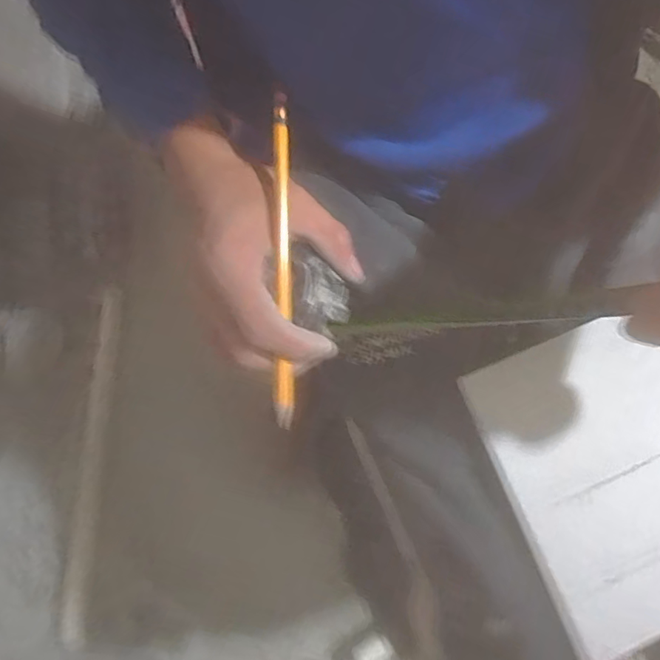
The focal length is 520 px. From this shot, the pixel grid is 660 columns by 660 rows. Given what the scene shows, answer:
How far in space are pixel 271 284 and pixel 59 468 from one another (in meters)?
0.673

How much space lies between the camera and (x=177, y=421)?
2.874 ft

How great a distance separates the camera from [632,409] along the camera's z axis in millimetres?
267

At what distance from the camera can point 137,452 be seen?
835 mm

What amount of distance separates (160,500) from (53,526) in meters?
0.128

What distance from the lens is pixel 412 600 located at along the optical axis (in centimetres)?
32.4

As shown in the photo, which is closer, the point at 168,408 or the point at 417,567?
the point at 417,567

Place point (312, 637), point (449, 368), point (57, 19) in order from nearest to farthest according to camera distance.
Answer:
1. point (449, 368)
2. point (57, 19)
3. point (312, 637)

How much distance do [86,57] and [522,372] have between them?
1.114 feet

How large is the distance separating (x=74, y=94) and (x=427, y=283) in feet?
2.631

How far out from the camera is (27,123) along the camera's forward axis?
86.9 centimetres

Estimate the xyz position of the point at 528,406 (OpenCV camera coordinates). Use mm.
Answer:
(112, 41, 276)

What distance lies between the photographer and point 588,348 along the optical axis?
0.279m

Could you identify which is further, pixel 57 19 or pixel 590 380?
pixel 57 19

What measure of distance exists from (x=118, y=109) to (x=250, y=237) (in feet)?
0.515

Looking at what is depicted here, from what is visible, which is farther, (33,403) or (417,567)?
(33,403)

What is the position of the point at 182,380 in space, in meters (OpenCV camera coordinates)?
(-0.208, 0.070, 0.883)

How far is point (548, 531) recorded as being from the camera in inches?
10.25

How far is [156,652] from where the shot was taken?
75.2 centimetres

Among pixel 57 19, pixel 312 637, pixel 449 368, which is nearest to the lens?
pixel 449 368

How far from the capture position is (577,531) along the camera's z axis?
25.8cm

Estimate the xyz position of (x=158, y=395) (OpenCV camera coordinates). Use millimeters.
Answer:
(-234, 89, 860)

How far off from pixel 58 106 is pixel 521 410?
0.893 metres
